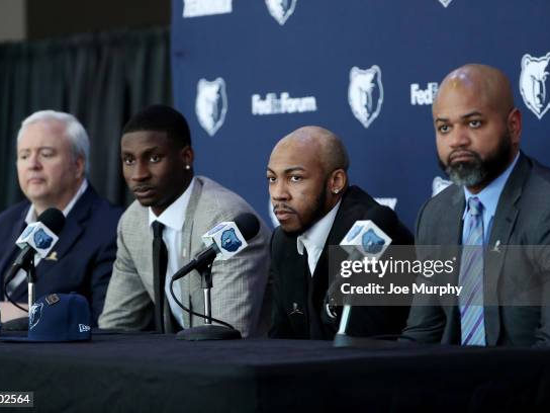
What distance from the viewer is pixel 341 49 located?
9078mm

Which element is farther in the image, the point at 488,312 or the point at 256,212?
the point at 256,212

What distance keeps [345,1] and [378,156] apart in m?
0.66

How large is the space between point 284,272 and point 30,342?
6.09 feet

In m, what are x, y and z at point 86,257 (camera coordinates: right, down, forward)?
(-0.73, 0.20, 9.57)

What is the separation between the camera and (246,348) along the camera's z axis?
219 inches

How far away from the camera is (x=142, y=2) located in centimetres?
1520

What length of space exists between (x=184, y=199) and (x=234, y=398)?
414 cm

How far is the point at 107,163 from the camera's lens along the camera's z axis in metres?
13.4

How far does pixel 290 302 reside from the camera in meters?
7.96

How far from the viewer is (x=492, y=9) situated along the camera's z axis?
26.6 feet

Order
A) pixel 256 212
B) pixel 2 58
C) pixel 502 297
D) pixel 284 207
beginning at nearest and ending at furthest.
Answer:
pixel 502 297
pixel 284 207
pixel 256 212
pixel 2 58

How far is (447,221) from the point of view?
7184 millimetres

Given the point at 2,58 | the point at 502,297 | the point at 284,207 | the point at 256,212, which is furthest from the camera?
the point at 2,58

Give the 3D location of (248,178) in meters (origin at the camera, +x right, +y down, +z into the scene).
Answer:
(-0.11, -0.11, 9.80)

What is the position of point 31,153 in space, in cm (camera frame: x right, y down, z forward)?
(-101, -22, 1024)

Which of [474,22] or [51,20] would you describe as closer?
[474,22]

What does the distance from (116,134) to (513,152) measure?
248 inches

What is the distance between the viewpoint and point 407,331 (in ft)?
23.4

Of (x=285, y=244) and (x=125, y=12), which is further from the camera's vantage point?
(x=125, y=12)

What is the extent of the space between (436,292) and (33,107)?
24.4 ft

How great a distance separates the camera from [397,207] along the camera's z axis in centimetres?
866

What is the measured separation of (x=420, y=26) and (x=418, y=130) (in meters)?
0.36
